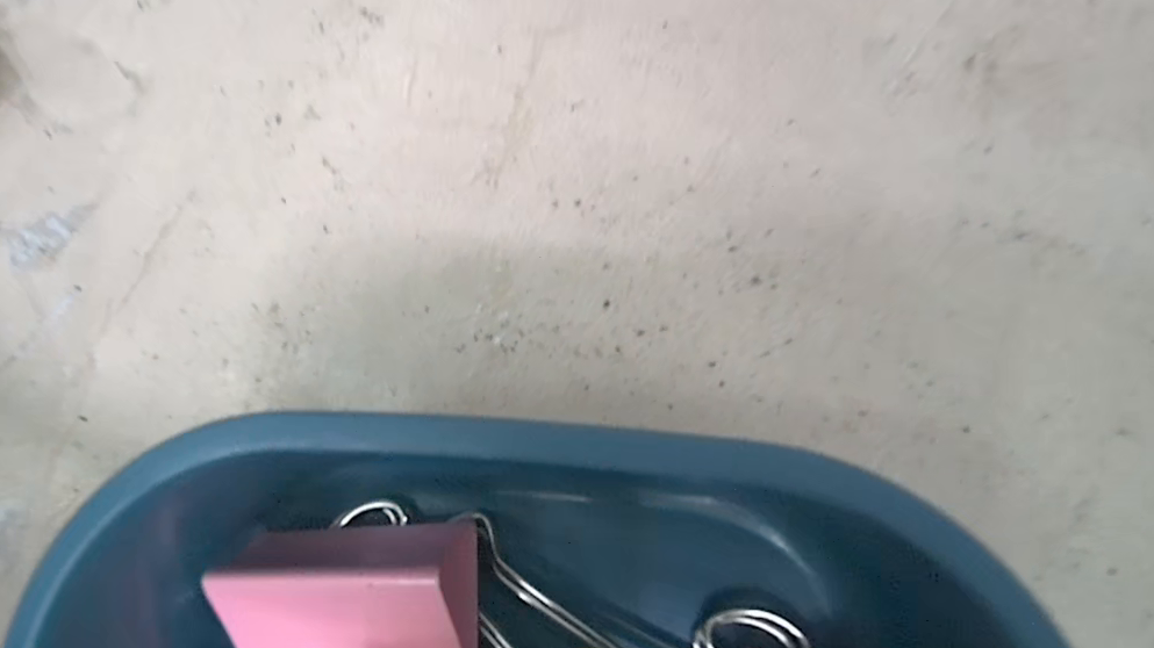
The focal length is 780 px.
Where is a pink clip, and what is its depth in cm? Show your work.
Pixel: (342, 610)
Edge pixels: (223, 623), (475, 606)
Span in the image = √((475 - 223)² + (623 - 606)²) = 253 px
Physical span ≈ 5.1 cm
Depth = focal length · physical span / span in the image = 780 · 5.1 / 253 = 15.7 cm
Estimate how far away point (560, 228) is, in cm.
18.5
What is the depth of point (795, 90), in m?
0.179
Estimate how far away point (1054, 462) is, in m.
0.163
